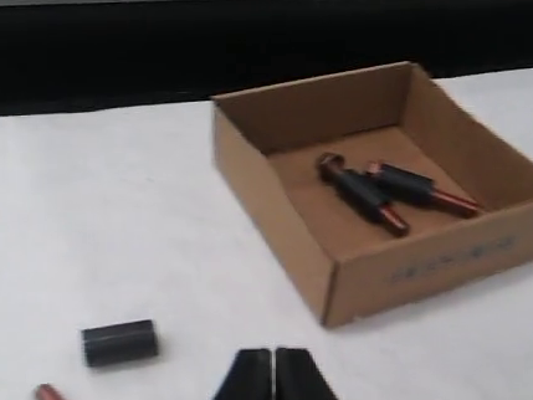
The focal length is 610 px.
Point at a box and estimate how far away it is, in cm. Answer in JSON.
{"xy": [388, 114], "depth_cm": 44.3}
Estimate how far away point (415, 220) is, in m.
0.378
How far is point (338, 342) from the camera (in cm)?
30.9
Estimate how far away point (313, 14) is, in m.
0.492
